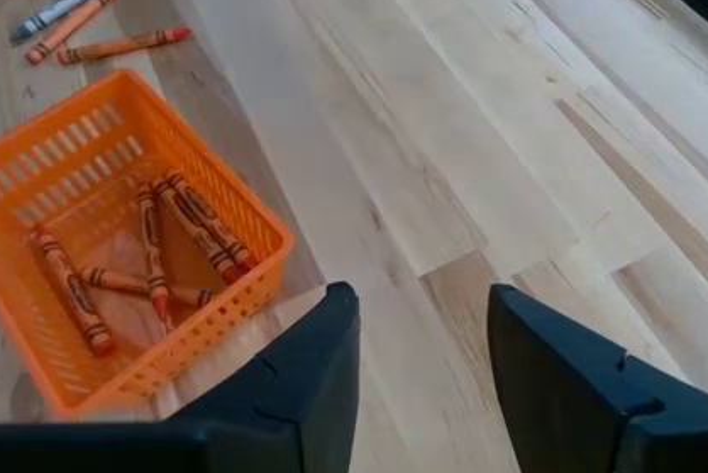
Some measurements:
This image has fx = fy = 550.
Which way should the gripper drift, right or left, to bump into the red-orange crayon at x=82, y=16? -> left
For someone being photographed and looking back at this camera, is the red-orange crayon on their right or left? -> right
